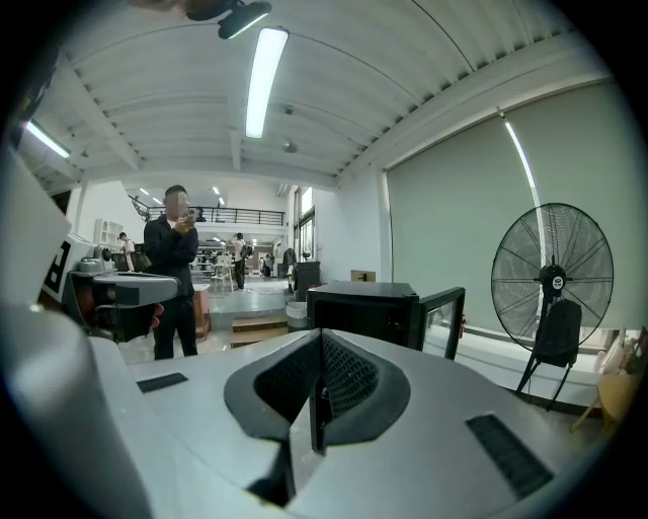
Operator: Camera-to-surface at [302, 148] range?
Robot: 2.06 metres.
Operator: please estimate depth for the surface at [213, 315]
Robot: 2.07 metres.
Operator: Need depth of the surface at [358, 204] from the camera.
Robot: 2.44 metres.
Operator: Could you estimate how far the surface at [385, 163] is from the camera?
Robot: 1.96 metres.
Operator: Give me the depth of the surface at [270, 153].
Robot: 2.12 metres.
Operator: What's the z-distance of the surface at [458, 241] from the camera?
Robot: 1.27 metres.
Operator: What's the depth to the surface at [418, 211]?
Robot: 1.69 metres.
